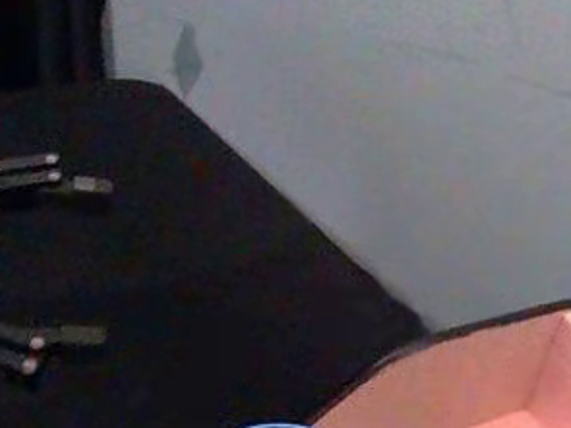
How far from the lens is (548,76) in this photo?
393mm

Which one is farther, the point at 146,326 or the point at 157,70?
the point at 157,70

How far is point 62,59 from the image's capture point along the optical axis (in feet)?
2.993

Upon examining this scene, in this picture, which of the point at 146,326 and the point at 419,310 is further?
the point at 419,310

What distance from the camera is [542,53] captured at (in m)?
0.393

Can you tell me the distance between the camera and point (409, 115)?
1.608ft

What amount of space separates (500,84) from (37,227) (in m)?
0.344

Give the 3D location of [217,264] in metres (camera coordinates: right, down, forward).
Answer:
(-0.049, 0.037, 0.549)

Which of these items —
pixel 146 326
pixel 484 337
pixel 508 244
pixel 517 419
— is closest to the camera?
pixel 484 337

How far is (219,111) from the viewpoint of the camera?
728 millimetres

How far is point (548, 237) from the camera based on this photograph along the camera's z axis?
411 mm

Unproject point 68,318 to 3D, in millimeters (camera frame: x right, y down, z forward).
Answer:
(-140, 67, 481)

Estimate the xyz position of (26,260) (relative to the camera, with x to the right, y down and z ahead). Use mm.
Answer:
(-184, 33, 531)

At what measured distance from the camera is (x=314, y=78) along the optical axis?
577 mm

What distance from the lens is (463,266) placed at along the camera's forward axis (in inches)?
18.61

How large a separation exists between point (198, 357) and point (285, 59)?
0.845ft

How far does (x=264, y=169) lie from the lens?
0.674 meters

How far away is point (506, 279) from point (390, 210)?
0.109 m

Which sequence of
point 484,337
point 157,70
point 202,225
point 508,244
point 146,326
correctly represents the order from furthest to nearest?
point 157,70
point 202,225
point 146,326
point 508,244
point 484,337

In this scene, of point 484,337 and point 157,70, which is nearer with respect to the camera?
point 484,337

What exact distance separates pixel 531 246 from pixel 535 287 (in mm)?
23

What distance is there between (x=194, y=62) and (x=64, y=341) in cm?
49.8

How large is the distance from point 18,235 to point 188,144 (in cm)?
20.2
